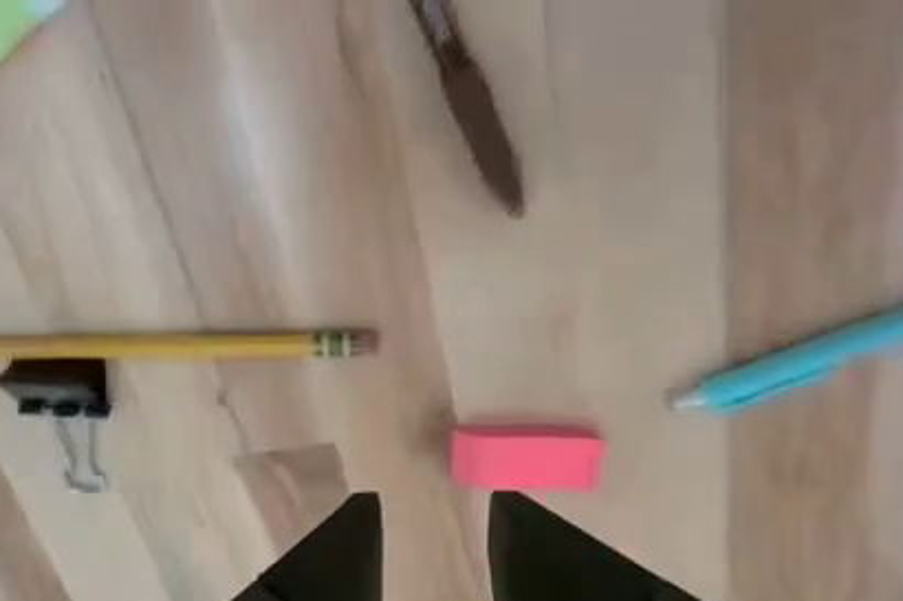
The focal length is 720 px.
Q: fingertip offset to the teal pen near (877, 331) in gripper frame in cm? Return JSON. Count right and down and forward as positive.
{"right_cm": 14.2, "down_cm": -0.3, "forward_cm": 11.3}
is it lined up with the pink eraser near (527, 459) within 5 cm or not
Return JSON.
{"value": false}
Gripper-to-dark pen near (470, 100) alignment offset, please. (in cm) Return JSON. Positive means right and down.
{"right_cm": 1.6, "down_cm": -6.7}
How far forward is the dark pen near (470, 100), measured from the fingertips along where the gripper points in cm? Return JSON.
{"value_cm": 11.9}
Teleop check — nudging the hand 9 cm forward, would it still be short of the wooden pencil near (106, 344)? Return JSON.
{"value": true}
Say whether the arm needs to shift left or right to align with the wooden pencil near (106, 344). Return JSON.
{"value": "left"}
